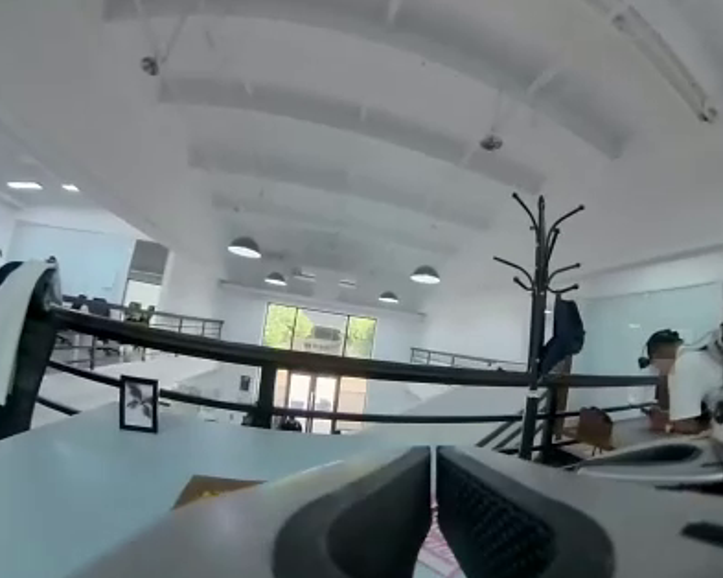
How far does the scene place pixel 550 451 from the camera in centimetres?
113.1

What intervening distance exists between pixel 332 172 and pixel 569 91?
359.0 cm

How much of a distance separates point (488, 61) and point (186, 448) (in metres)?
3.293

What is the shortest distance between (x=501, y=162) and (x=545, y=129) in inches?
33.57

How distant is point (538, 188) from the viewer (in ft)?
11.843

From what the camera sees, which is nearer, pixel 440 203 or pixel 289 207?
pixel 440 203

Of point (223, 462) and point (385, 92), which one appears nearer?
point (223, 462)

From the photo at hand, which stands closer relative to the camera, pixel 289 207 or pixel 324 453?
pixel 324 453

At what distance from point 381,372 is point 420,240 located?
200.46 inches

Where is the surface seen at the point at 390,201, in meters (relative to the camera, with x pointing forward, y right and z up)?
(4.718, 0.475, 1.524)

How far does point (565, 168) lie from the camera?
301.8 cm

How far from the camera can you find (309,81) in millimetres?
2930

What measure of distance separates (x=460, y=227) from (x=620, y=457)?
5.318 meters

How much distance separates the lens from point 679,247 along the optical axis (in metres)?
1.500

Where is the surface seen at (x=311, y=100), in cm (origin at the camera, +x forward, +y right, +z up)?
(320.6, -70.8, 234.8)

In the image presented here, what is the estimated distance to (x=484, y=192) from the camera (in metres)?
4.077

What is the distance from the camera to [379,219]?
5394 millimetres

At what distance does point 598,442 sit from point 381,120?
12.766 ft

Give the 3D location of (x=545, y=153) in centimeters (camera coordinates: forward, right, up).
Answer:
(292.4, 231.0, 185.1)

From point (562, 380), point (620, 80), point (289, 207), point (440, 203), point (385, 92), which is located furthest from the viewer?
point (289, 207)

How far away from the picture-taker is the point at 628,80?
1.484 metres

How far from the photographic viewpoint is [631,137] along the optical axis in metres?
2.028

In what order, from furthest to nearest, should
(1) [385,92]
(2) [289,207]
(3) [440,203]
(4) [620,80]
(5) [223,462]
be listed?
(2) [289,207] > (3) [440,203] > (1) [385,92] > (4) [620,80] > (5) [223,462]
